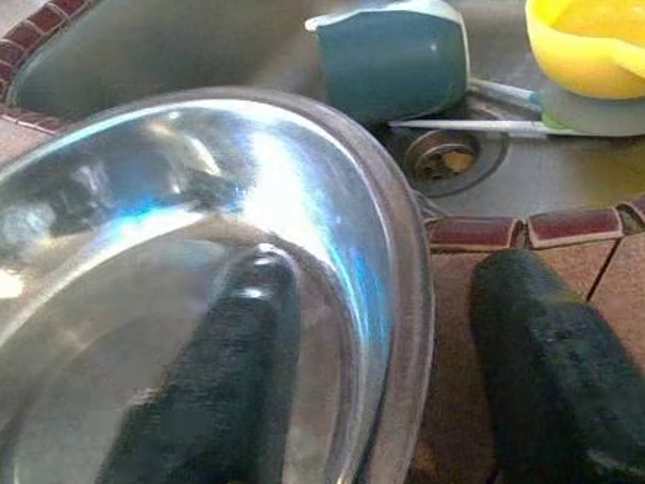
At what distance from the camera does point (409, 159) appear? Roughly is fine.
It's 0.42 m away.
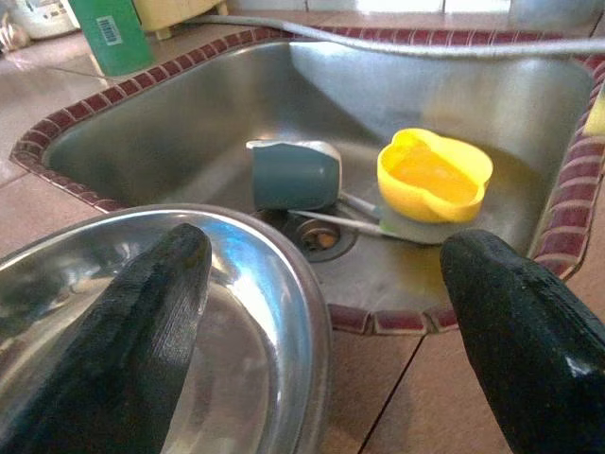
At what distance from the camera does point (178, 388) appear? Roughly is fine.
It's 0.08 m away.
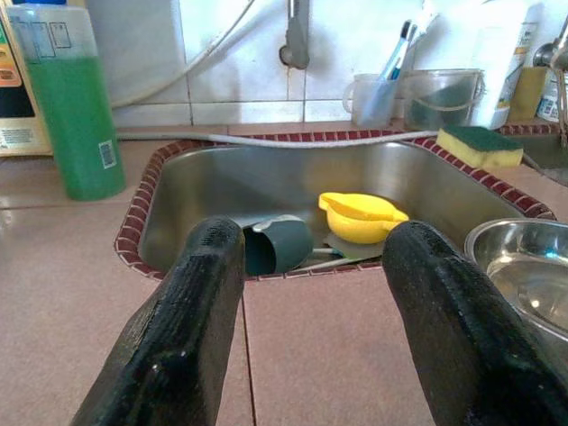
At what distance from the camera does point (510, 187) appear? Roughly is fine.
It's 0.42 m away.
